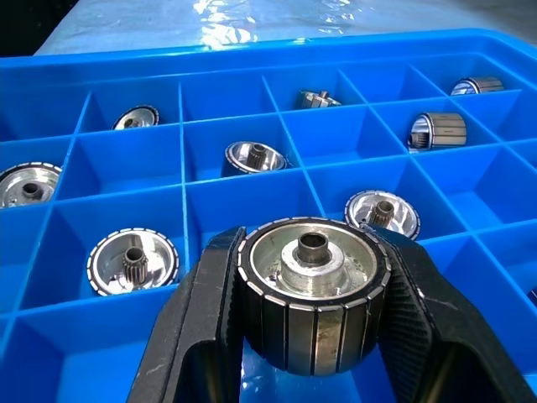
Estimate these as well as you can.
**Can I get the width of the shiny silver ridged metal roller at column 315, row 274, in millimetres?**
30 millimeters

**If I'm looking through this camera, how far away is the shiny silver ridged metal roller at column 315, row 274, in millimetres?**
69 millimeters

